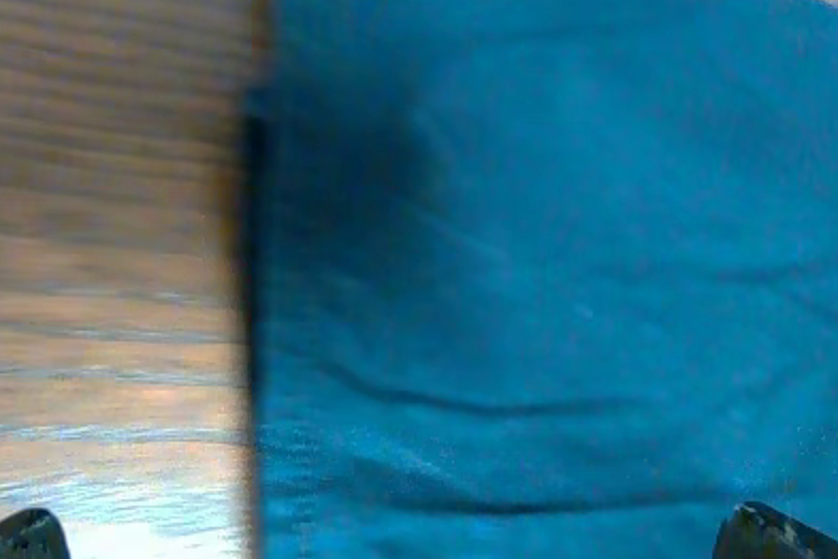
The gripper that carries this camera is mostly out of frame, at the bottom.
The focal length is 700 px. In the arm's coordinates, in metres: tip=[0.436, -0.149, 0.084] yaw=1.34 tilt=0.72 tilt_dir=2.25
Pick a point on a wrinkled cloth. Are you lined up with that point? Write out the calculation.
Wrinkled cloth: pixel (659, 199)
Going straight down, the gripper lands at: (219, 457)
Offset right in the picture ~ 0.155 m
Offset up in the picture ~ 0.083 m
Picture right, in the arm's axes = (cos(yaw), sin(yaw)) = (cos(1.34), sin(1.34)) = (0.229, 0.973)
Picture up, in the arm's axes = (-sin(yaw), cos(yaw)) = (-0.973, 0.229)
Move = offset right * picture right + offset up * picture up = 0.155 * (0.229, 0.973) + 0.083 * (-0.973, 0.229) = (-0.045, 0.170) m
Target = tip + move = (0.436, -0.149) + (-0.045, 0.170) = (0.391, 0.021) m
Distance to move = sqrt((-0.045)**2 + 0.170**2) = 0.176 m
Lined up (within 0.02 m)? 0.176 >= 0.02, so no
